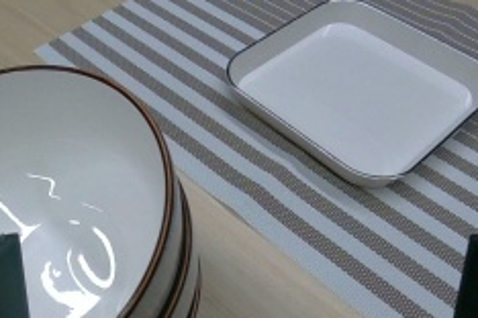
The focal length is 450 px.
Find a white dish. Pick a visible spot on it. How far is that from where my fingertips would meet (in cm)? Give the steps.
Where the fingertips would meet: pixel (236, 243), depth: about 11.2 cm
White dish: pixel (362, 88), depth: about 33.1 cm
Forward = object depth - fingertip depth = 33.1 - 11.2 = 21.9 cm
Right of the fingertips: about 11.1 cm
Down from the fingertips: about -10.3 cm
Distance = sqrt(forward^2 + right^2 + down^2) = sqrt(21.9^2 + 11.1^2 + (-10.3)^2) = 26.6 cm
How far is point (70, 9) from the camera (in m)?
0.40
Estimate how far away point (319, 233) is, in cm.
26.5
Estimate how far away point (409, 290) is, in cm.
24.4
